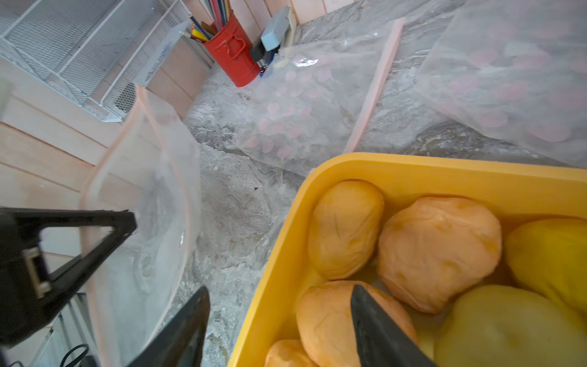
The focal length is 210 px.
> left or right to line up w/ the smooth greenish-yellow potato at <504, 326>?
right
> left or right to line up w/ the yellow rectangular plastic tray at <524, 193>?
right
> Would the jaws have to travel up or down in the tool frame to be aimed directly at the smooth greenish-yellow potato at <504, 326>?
down
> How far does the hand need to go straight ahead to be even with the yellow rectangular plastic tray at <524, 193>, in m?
0.053m
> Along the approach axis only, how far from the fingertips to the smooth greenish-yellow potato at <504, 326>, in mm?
5mm
